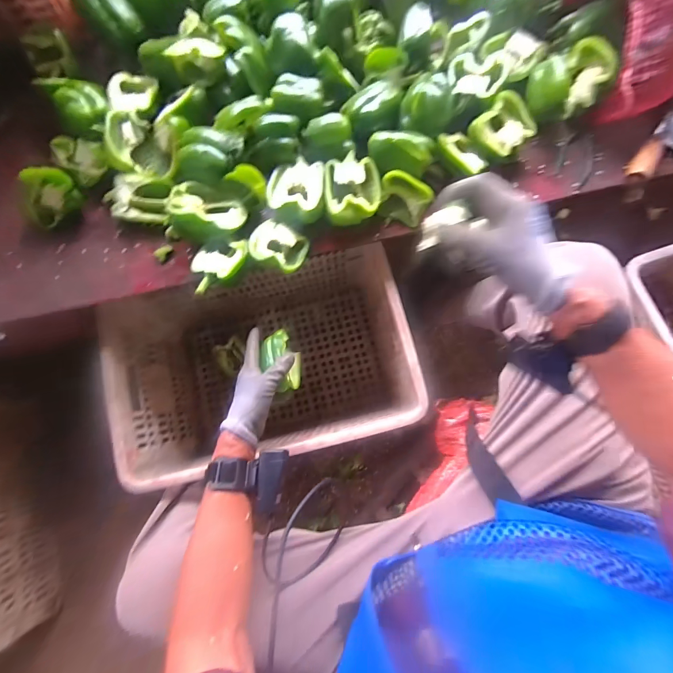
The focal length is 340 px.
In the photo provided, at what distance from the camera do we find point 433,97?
1.747 feet

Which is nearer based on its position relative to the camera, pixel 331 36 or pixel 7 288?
pixel 331 36

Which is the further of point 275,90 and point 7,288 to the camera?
point 7,288

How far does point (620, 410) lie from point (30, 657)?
151.3 cm

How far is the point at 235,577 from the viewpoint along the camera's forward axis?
36.5 cm

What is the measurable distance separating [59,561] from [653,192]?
2.040 m

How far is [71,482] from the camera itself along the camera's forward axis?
117.9cm

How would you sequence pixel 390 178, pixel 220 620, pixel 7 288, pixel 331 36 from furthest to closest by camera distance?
pixel 7 288 → pixel 331 36 → pixel 390 178 → pixel 220 620

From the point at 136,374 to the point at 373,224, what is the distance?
58.4cm

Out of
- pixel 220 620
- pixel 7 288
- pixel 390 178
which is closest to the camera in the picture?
pixel 220 620

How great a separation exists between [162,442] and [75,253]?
0.425 metres

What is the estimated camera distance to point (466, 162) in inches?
21.20

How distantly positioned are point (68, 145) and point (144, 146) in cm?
12.6

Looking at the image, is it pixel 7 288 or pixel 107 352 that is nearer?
pixel 107 352

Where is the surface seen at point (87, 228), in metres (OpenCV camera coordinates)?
(-0.467, -0.203, 0.635)

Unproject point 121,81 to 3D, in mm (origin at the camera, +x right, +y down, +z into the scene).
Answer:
(-404, -480, 638)

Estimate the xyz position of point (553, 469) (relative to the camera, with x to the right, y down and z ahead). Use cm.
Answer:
(26.1, 15.9, 40.7)

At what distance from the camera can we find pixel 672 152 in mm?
591

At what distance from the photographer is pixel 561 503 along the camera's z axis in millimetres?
403

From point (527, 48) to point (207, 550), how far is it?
35.60 inches

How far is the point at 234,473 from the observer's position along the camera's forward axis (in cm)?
41.0

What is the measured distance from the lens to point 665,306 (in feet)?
3.053

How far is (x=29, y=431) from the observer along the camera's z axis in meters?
1.319
